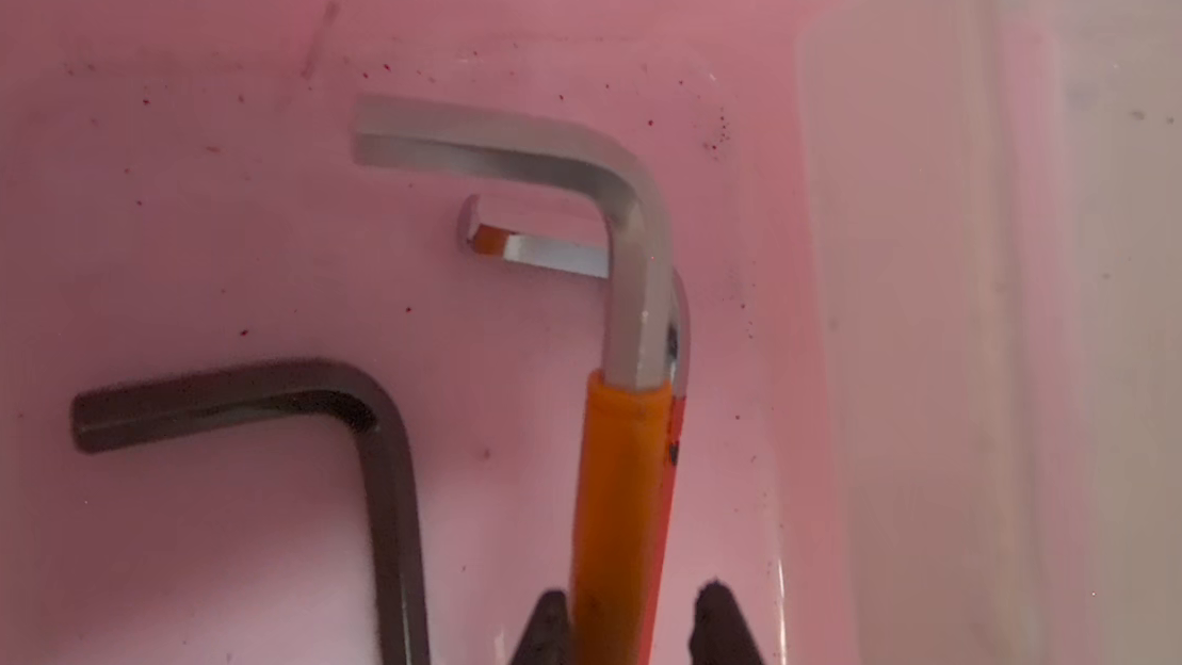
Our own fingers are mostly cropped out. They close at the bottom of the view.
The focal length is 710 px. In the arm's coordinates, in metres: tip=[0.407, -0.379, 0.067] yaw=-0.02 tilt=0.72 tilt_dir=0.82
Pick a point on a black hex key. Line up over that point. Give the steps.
Black hex key: pixel (395, 598)
Where the gripper would land: (621, 639)
Gap right in the picture ≈ -0.018 m
Gap up in the picture ≈ -0.006 m (as if seen from straight overhead; perspective puts the point's pixel above the landing spot)
Picture right, in the arm's axes = (cos(yaw), sin(yaw)) = (cos(-0.02), sin(-0.02)) = (1.000, -0.020)
Picture up, in the arm's axes = (-sin(yaw), cos(yaw)) = (0.020, 1.000)
Move = gap right · picture right + gap up · picture up = -0.018 · (1.000, -0.020) + (-0.006) · (0.020, 1.000) = (-0.018, -0.006) m
Target = tip + move = (0.407, -0.379) + (-0.018, -0.006) = (0.389, -0.385) m
Distance to move = √((-0.018)² + (-0.006)²) = 0.019 m
Already lined up (within 0.02 m)? 0.019 < 0.02, so yes
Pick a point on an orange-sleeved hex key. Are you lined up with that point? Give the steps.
Orange-sleeved hex key: pixel (617, 486)
Where the gripper would land: (621, 639)
Gap right in the picture ≈ -0.003 m
Gap up in the picture ≈ 0.021 m
Picture right, in the arm's axes = (cos(yaw), sin(yaw)) = (cos(-0.02), sin(-0.02)) = (1.000, -0.020)
Picture up, in the arm's axes = (-sin(yaw), cos(yaw)) = (0.020, 1.000)
Move = gap right · picture right + gap up · picture up = -0.003 · (1.000, -0.020) + 0.021 · (0.020, 1.000) = (-0.003, 0.021) m
Target = tip + move = (0.407, -0.379) + (-0.003, 0.021) = (0.404, -0.358) m
Distance to move = √((-0.003)² + 0.021²) = 0.021 m
Lined up (within 0.02 m)? 0.021 ≥ 0.02, so no
